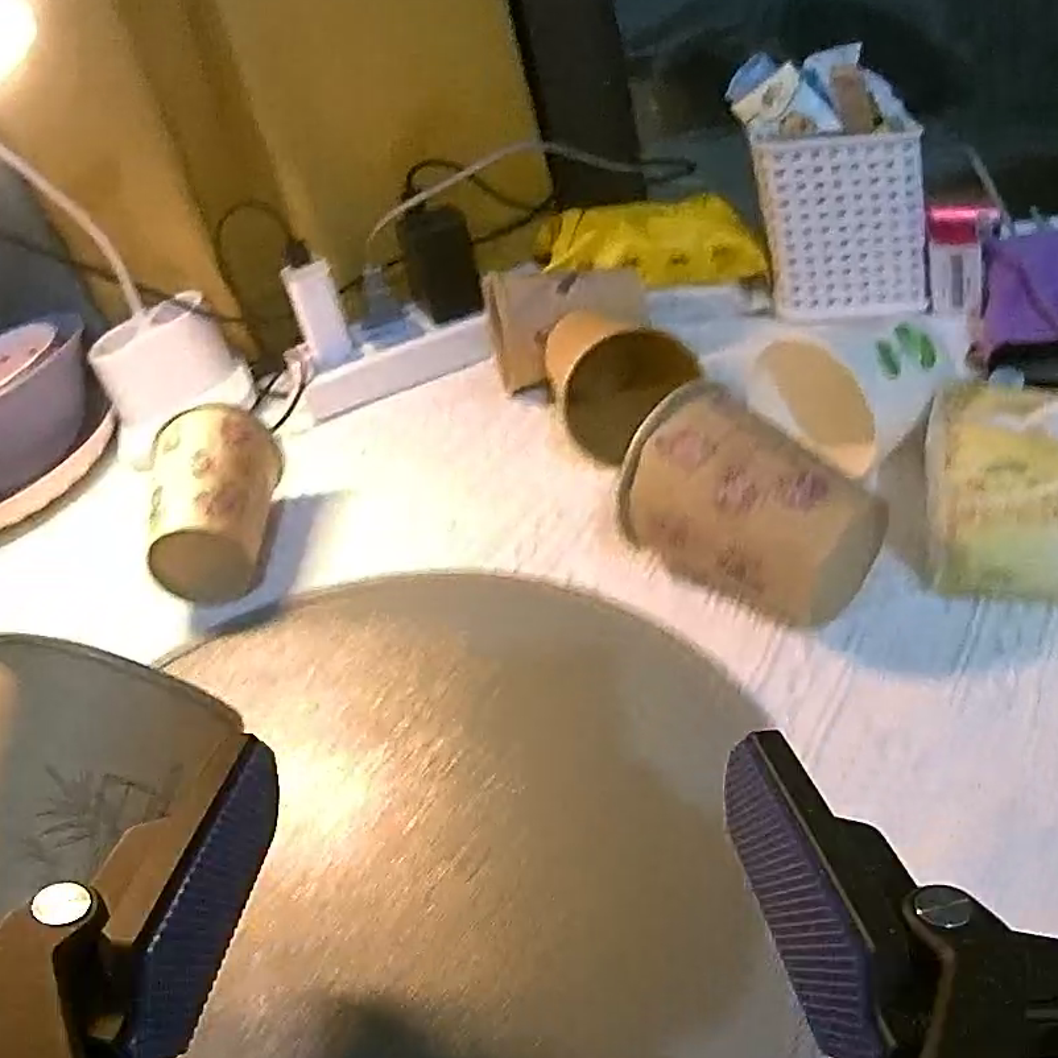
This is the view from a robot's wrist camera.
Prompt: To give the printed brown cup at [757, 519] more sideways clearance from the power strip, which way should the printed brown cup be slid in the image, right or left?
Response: Right.

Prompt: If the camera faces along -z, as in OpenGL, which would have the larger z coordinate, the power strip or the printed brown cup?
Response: The printed brown cup.

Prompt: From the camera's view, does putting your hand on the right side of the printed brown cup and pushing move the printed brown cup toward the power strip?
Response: Yes.

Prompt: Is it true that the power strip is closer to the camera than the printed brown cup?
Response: No.

